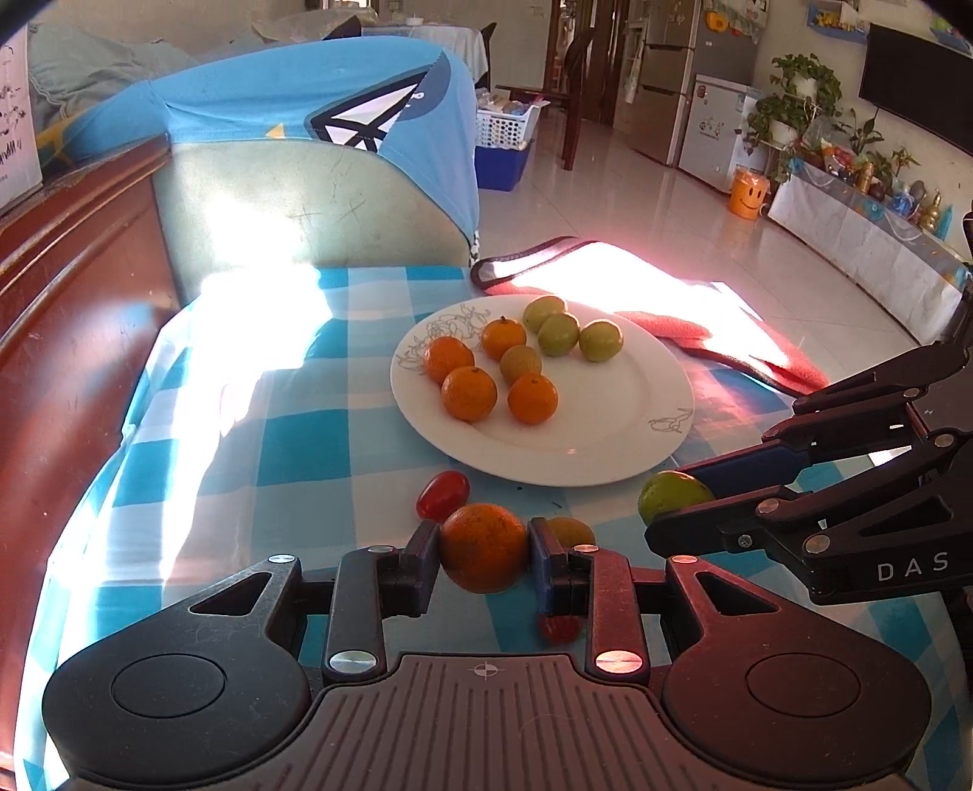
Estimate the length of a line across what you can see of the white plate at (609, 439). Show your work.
Real span ≈ 19.7 cm
Opposite edges: (390, 366), (692, 418)
Span in the image = √((692 − 390)² + (418 − 366)²) = 306 px
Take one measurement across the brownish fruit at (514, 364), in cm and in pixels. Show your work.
Real span ≈ 2.7 cm
Opposite edges: (500, 371), (538, 354)
Span in the image = √((538 − 500)² + (371 − 354)²) = 42 px
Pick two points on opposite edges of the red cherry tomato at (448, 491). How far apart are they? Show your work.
Real span ≈ 3.2 cm
Opposite edges: (420, 519), (465, 475)
Span in the image = √((465 − 420)² + (519 − 475)²) = 63 px
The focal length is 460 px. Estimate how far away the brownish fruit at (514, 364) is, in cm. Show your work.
Distance from the camera = focal length × real span ÷ span in the image = 460 × 2.7 ÷ 42 = 29.6 cm
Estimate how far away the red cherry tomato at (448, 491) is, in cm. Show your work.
Distance from the camera = focal length × real span ÷ span in the image = 460 × 3.2 ÷ 63 = 23.4 cm
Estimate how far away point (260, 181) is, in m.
0.336
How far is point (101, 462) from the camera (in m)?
0.226
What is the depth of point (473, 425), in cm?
26.6
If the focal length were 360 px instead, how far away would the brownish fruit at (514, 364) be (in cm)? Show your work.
Distance from the camera = focal length × real span ÷ span in the image = 360 × 2.7 ÷ 42 = 23.1 cm
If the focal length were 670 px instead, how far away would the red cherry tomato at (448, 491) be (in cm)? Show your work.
Distance from the camera = focal length × real span ÷ span in the image = 670 × 3.2 ÷ 63 = 34.0 cm
